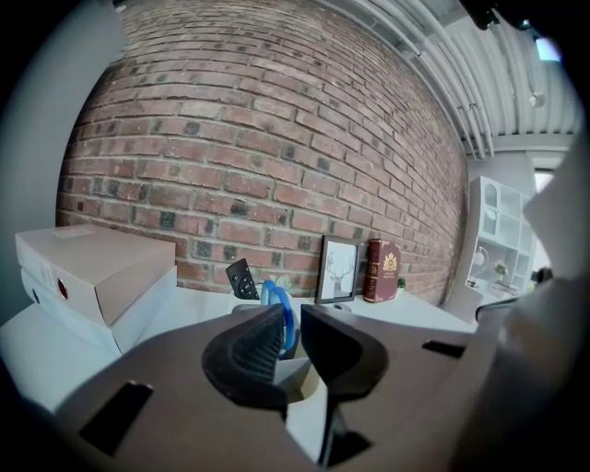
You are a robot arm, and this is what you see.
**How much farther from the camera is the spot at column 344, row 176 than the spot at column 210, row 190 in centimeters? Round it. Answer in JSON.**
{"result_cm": 11}

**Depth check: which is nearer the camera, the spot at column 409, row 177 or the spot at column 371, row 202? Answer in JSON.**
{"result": "spot at column 371, row 202"}

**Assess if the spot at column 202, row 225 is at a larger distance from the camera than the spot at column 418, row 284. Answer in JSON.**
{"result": false}

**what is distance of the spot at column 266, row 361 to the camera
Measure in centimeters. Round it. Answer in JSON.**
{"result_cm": 7}

